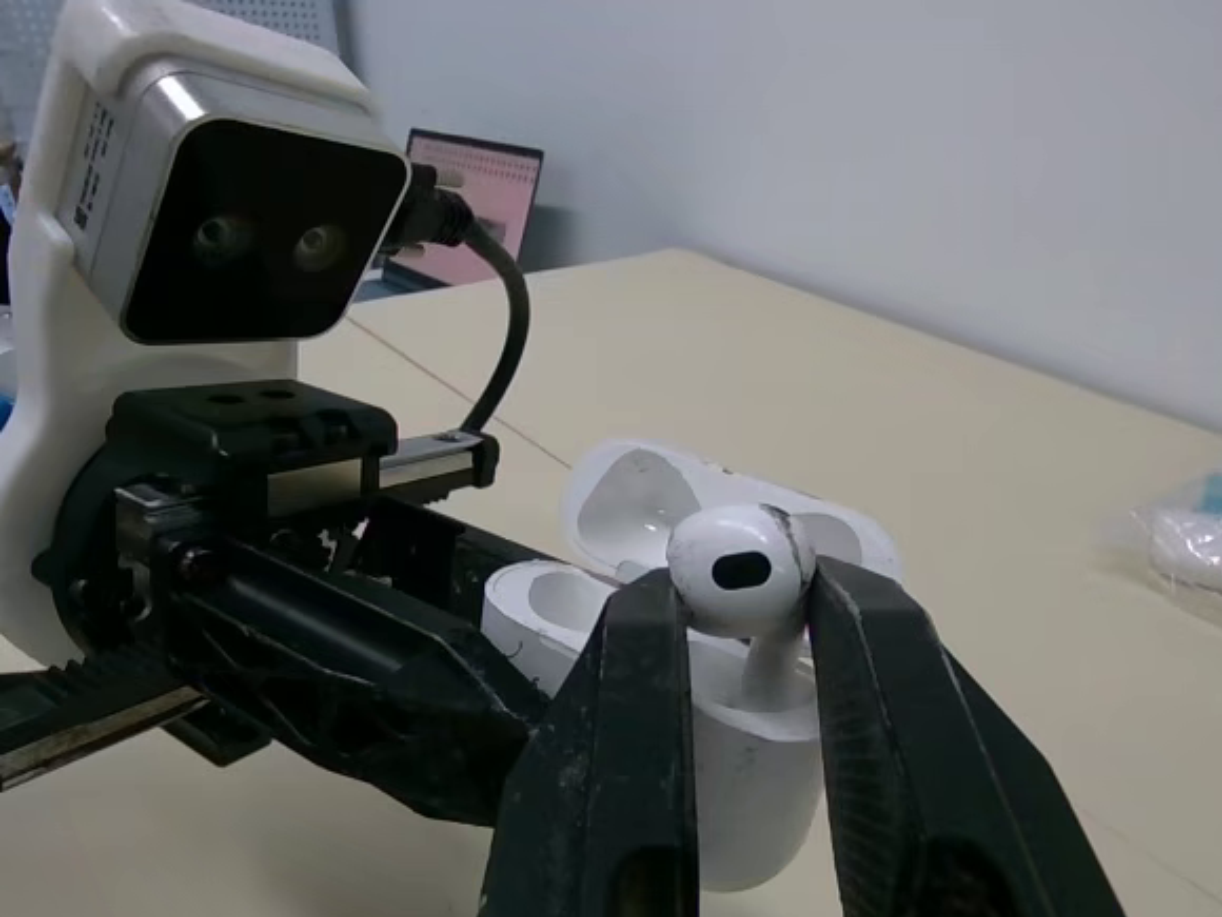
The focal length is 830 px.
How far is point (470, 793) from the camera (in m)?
0.093
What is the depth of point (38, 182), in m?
0.116
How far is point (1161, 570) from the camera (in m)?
0.415
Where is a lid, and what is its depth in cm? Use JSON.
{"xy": [628, 494], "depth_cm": 12.8}
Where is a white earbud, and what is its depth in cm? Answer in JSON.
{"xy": [742, 559], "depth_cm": 9.0}
